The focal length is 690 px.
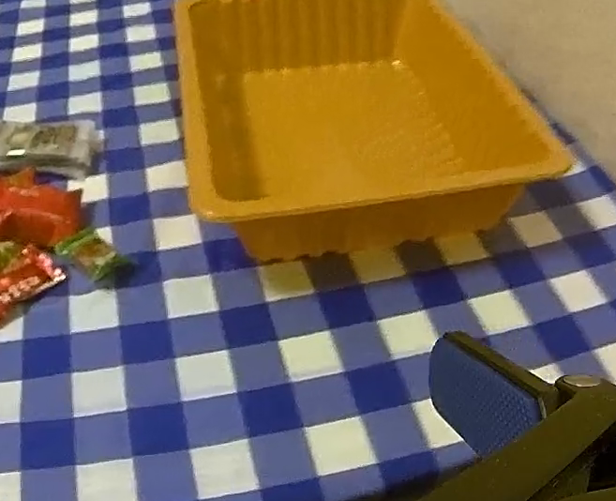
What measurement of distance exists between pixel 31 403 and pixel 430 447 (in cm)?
19.9

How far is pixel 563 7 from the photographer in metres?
0.481

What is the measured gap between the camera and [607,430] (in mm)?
82

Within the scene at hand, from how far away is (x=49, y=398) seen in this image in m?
0.338

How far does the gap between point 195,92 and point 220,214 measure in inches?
4.65

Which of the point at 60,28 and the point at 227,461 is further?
the point at 60,28

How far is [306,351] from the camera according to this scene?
0.369 m

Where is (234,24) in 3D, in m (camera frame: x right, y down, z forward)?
(-0.057, -0.182, 0.549)

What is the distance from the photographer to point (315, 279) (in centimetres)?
40.6

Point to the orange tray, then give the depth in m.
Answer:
[352, 121], 0.523 m

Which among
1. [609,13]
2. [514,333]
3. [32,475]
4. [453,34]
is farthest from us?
[453,34]

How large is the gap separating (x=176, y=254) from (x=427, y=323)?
0.153m

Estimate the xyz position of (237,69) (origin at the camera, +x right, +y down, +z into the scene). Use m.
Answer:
(-0.057, -0.149, 0.566)

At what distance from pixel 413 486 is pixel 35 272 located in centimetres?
24.3

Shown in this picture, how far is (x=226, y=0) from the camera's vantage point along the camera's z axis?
53.6 centimetres

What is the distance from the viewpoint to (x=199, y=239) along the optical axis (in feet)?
1.402

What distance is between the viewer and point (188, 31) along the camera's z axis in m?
0.489

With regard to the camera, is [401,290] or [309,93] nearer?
[401,290]
